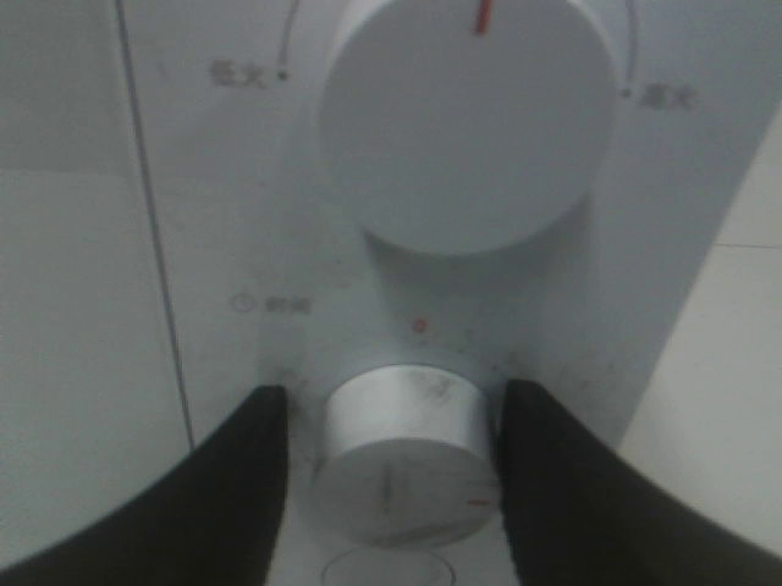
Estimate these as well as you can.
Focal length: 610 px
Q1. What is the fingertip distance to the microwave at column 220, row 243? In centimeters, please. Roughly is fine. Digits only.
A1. 5

